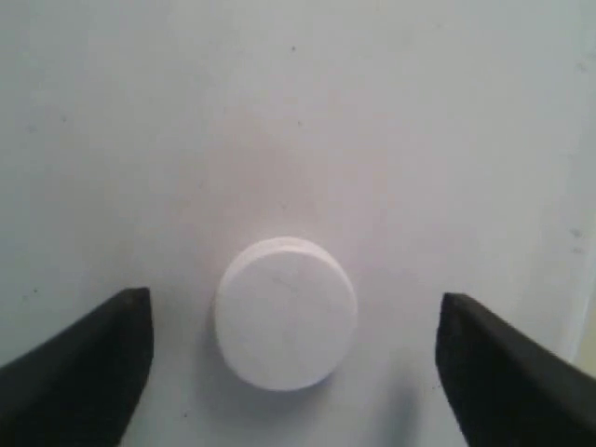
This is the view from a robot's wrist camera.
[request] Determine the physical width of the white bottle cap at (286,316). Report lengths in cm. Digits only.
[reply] 3.9
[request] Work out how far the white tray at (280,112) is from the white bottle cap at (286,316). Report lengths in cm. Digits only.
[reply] 5.6
